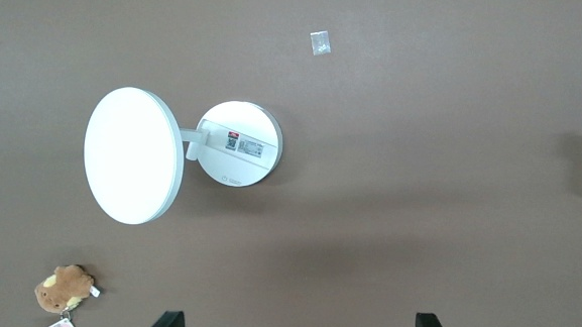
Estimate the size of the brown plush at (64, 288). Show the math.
True span ≈ 8.0 cm
Endpoints: (43, 308), (85, 271)
Apparent span = √((85 - 43)² + (308 - 271)²) = 56 px
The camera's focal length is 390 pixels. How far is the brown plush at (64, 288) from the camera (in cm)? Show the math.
Depth = focal length · true span / apparent span = 390 · 8.0 / 56 = 55.7 cm
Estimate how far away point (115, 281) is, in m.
0.61
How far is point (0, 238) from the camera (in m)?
0.61
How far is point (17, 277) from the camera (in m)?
0.62
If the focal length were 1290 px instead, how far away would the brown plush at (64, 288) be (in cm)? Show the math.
Depth = focal length · true span / apparent span = 1290 · 8.0 / 56 = 184.3 cm
